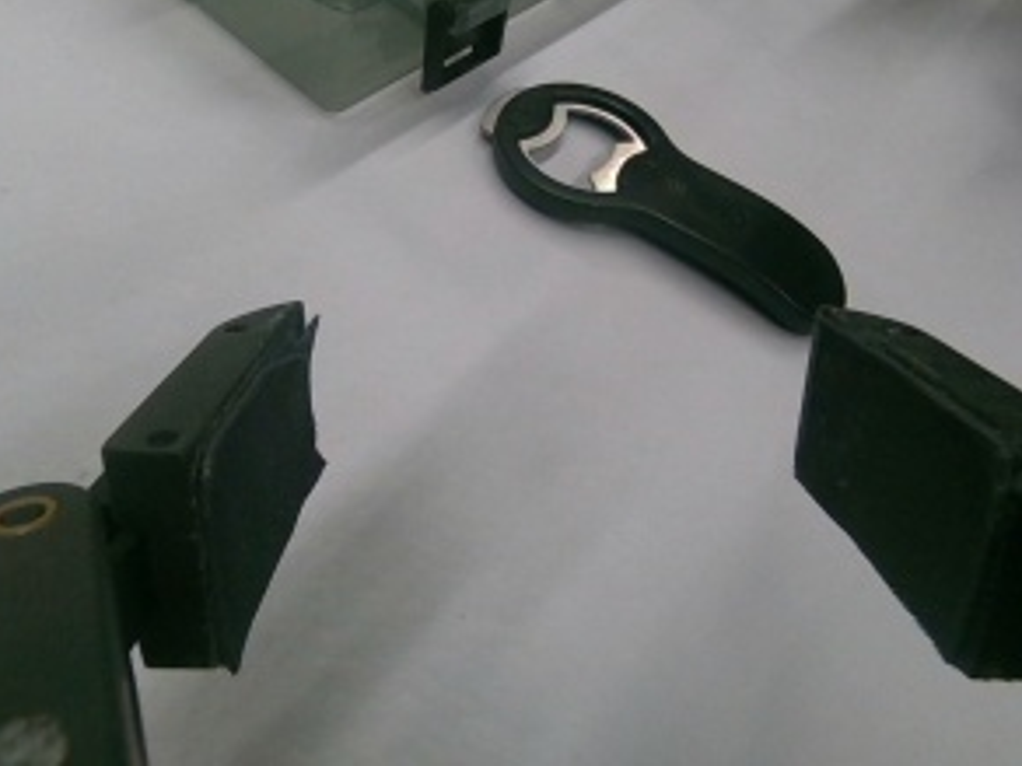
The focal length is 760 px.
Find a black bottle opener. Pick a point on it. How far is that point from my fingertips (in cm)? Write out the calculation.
Where the fingertips would meet: at (547, 360), depth ≈ 11.2 cm
Black bottle opener: at (663, 197), depth ≈ 18.5 cm
Forward = object depth - fingertip depth = 18.5 - 11.2 = 7.3 cm
Right of the fingertips ≈ 3.5 cm
Down from the fingertips ≈ -3.8 cm
Distance = √(forward² + right² + down²) = √(7.3² + 3.5² + (-3.8)²) = 8.9 cm
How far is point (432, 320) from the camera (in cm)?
16.4
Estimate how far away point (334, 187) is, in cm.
17.7
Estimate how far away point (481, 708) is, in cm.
12.6
